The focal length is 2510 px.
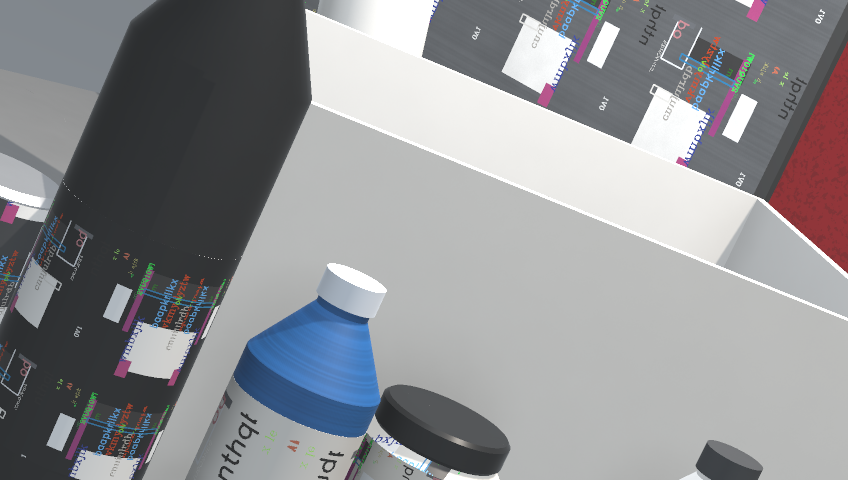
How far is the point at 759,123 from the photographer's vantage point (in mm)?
1730

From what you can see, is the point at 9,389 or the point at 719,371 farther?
the point at 719,371

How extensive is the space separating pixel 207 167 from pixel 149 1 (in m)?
5.888

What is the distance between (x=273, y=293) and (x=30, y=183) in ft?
0.501

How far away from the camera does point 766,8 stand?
1734 mm

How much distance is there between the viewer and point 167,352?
111.8 centimetres

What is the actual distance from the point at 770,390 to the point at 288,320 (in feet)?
0.891

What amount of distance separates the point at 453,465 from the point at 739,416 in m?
0.187

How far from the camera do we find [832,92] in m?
2.632

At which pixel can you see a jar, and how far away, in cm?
(428, 440), 116.9 cm

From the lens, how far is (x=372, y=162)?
3.966 ft

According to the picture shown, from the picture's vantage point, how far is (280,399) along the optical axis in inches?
45.01

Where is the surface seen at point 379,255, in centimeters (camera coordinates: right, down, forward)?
(-2.2, 0.8, 122.3)

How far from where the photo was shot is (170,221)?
109.4 centimetres

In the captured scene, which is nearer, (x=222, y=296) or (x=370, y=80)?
(x=222, y=296)

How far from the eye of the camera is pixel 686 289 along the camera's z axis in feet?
4.132

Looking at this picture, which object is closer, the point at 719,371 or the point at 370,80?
the point at 719,371

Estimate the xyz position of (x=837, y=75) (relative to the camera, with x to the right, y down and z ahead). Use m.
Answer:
(0.433, -0.172, 2.631)
